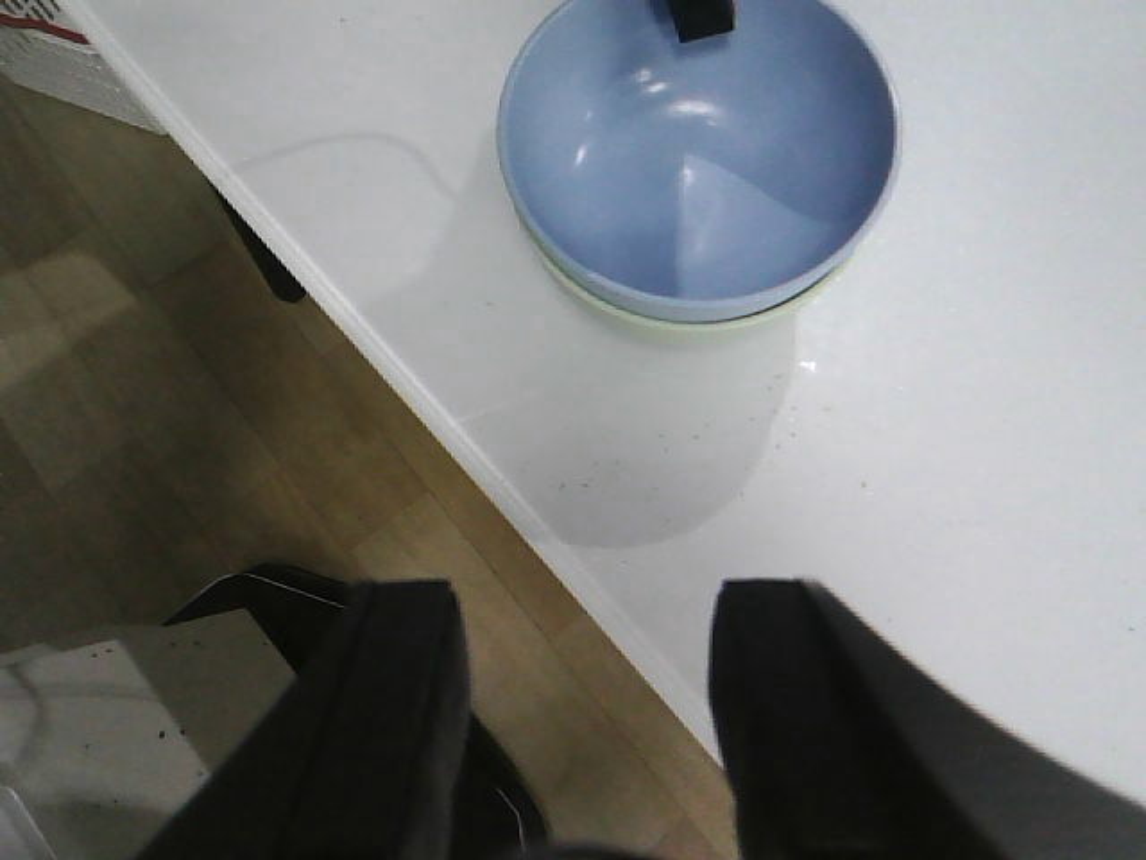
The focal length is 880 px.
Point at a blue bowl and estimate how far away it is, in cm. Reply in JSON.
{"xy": [699, 178], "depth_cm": 36.9}
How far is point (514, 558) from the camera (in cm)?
115.6
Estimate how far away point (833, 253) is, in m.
0.304
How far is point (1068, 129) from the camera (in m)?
0.403
